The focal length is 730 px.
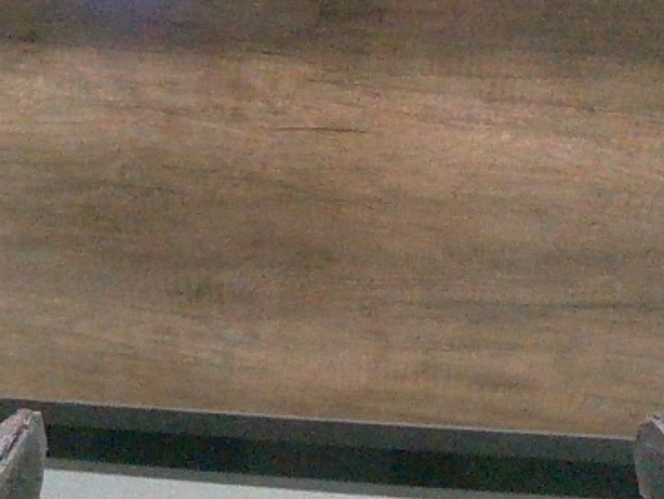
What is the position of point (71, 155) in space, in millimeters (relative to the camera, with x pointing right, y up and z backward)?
(-195, 70, -532)

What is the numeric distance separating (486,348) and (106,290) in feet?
1.062

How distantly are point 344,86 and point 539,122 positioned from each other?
0.452 feet

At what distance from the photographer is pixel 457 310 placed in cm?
60.1

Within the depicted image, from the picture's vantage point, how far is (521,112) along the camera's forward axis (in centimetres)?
51.5

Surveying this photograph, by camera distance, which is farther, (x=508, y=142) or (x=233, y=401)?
(x=233, y=401)

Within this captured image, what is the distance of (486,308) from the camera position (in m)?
0.599

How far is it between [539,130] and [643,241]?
127mm

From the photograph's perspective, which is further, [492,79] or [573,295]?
[573,295]

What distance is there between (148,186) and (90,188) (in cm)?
4.5

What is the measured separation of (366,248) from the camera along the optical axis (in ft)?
1.876

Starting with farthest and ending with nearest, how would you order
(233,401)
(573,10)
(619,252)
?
(233,401) > (619,252) > (573,10)

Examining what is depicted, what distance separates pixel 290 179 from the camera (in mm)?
542

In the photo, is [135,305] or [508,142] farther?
[135,305]

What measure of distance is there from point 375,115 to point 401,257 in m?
0.118

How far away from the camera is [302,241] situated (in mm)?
569

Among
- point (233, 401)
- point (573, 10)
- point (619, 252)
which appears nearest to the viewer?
point (573, 10)

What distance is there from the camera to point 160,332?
617 mm

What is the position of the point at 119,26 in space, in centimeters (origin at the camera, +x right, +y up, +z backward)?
(-14.4, 15.1, -48.6)

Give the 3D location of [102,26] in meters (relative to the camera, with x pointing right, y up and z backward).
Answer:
(-0.156, 0.151, -0.486)

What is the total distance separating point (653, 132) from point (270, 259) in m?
0.292

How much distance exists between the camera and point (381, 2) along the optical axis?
47.9 centimetres

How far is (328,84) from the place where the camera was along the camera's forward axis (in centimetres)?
50.6
